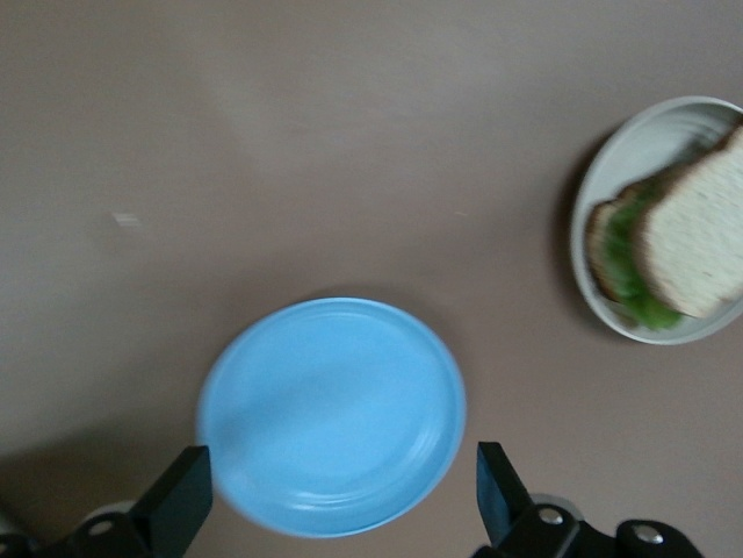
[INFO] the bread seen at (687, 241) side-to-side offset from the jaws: right: 24.5 centimetres
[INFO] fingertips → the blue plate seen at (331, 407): 19.6 centimetres
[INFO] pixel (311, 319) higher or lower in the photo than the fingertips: higher
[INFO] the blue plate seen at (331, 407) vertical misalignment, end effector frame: down: 5.2 centimetres
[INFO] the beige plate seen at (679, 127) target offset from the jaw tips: right: 25.7 centimetres, up: 17.1 centimetres, forward: 21.4 centimetres
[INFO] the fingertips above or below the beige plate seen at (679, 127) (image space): below
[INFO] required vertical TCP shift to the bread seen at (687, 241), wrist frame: up: 7.9 centimetres
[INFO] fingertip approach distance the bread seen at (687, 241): 18.0 centimetres
